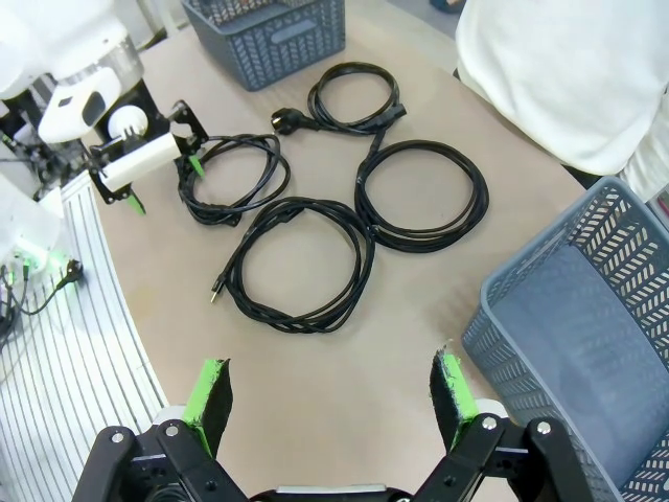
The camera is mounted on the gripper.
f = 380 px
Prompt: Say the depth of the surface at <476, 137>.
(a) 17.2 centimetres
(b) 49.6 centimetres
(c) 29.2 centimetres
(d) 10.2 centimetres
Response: b

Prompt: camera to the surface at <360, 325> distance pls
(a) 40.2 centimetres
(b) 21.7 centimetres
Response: a

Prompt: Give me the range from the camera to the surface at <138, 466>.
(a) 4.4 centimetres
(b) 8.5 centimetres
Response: b

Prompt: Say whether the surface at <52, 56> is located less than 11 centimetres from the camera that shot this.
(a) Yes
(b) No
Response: b

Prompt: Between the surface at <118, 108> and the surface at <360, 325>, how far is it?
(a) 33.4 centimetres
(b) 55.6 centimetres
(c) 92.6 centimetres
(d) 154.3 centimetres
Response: a

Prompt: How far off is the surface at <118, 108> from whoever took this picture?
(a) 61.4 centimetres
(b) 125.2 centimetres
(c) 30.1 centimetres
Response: c

